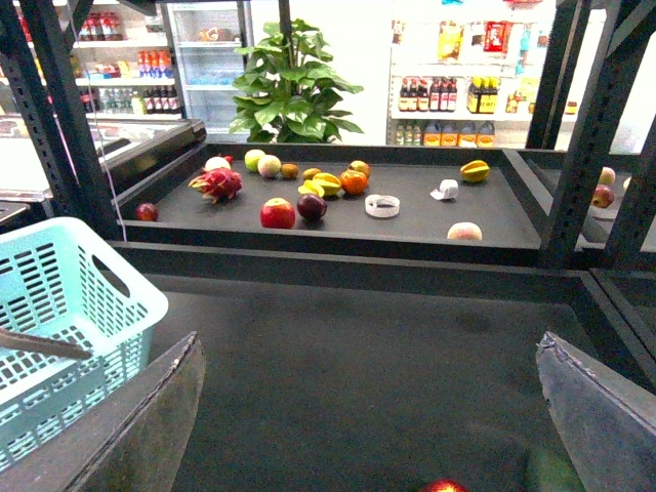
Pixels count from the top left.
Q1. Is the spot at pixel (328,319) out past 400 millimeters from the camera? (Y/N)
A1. Y

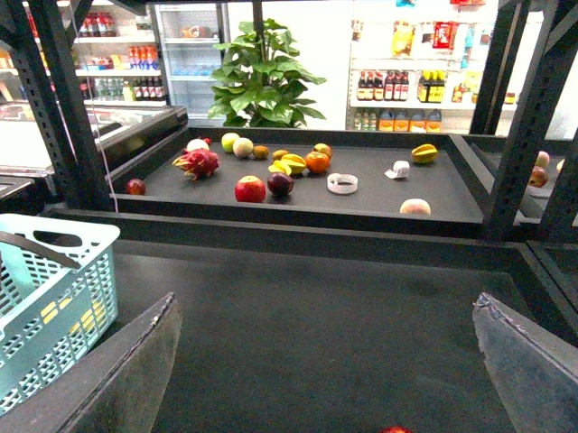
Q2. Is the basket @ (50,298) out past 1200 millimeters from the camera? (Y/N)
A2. N

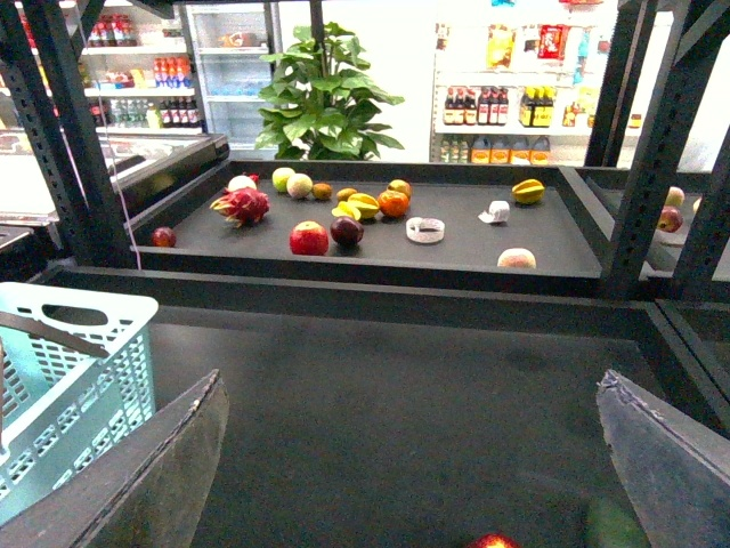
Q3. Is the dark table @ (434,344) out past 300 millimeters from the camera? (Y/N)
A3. Y

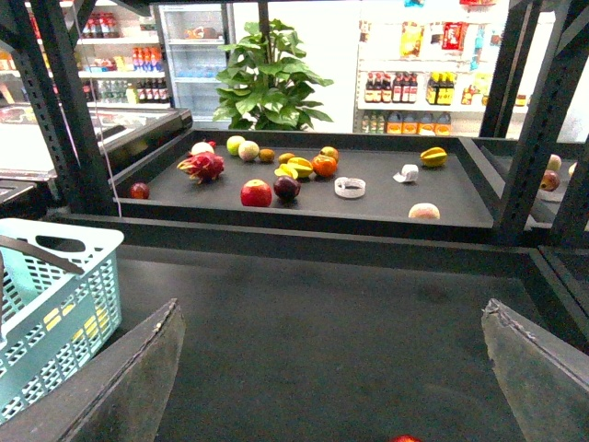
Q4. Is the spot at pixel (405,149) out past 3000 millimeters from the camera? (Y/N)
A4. N

